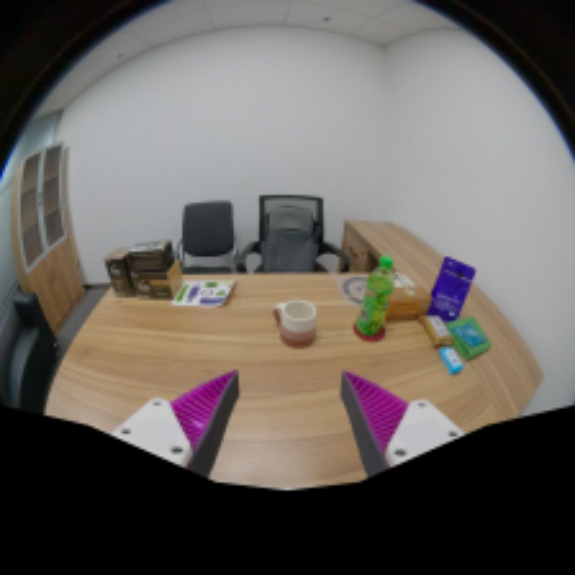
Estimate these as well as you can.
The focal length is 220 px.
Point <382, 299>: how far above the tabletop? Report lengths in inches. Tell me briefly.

Its height is 4.5 inches.

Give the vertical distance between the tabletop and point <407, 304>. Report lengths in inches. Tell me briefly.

It's 2.5 inches up.

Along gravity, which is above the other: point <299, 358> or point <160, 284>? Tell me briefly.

It's point <160, 284>.

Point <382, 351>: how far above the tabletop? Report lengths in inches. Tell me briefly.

Its height is 0.0 inches.

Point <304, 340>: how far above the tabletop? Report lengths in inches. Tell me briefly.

Its height is 0.9 inches.

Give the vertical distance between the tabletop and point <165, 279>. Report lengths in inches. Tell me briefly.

It's 3.0 inches up.

